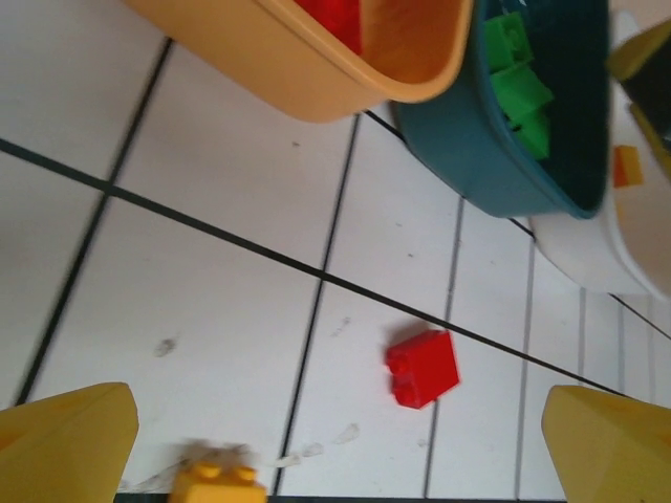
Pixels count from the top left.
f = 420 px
Along the camera's viewing axis, pixel (211,148) is 174 mm out.
Along the camera's viewing axis, pixel (540,50) is 360 mm out.
Along the camera's viewing axis, pixel (561,257) is 335 mm out.
